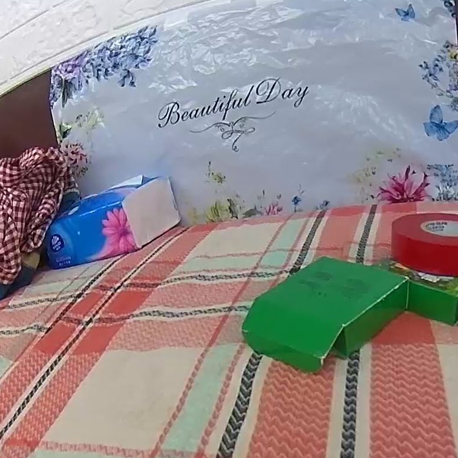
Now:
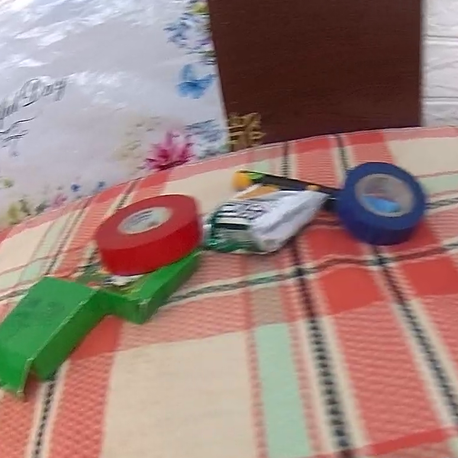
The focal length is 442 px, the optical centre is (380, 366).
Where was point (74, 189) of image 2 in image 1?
[295, 201]
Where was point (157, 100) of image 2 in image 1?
[402, 133]
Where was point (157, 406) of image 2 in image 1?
out of view
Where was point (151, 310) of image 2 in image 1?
out of view
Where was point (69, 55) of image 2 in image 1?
[315, 64]
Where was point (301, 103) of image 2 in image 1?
out of view
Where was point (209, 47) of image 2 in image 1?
out of view
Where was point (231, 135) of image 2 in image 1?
out of view
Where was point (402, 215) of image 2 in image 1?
out of view
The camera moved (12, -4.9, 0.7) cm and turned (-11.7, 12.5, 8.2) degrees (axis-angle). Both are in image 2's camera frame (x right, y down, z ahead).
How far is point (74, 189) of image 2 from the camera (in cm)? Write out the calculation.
In image 1: (295, 201)
Lens distortion: too large to triangulate
Estimated depth ≈ 36.9 cm
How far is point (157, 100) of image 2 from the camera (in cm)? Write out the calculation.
In image 1: (402, 133)
Lens distortion: too large to triangulate
Estimated depth ≈ 33.7 cm
